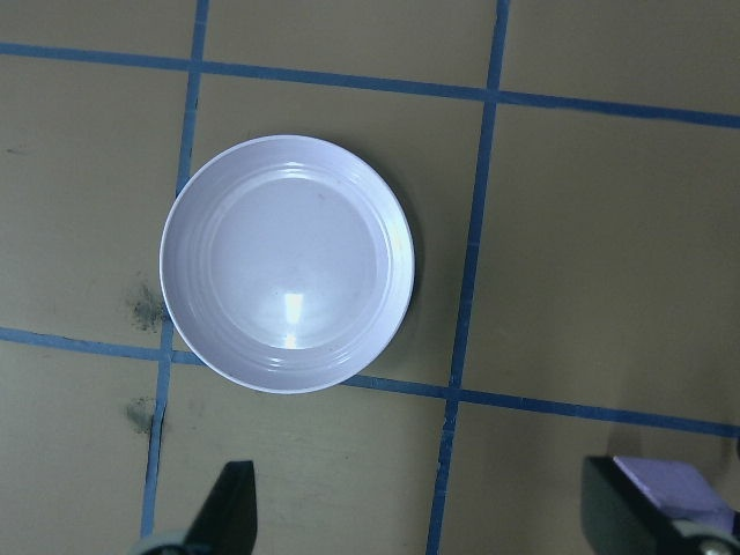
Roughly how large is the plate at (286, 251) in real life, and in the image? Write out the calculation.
True size ≈ 19.9 cm
Opposite edges: (286, 135), (286, 392)
Apparent size = 392 - 135 = 257 px
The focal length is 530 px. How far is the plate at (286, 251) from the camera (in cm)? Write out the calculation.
Depth = focal length * true size / apparent size = 530 * 19.9 / 257 = 41.0 cm
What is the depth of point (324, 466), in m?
0.44
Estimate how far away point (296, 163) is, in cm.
42.6
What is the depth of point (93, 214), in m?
0.45
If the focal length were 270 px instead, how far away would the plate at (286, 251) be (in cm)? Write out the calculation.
Depth = focal length * true size / apparent size = 270 * 19.9 / 257 = 20.9 cm
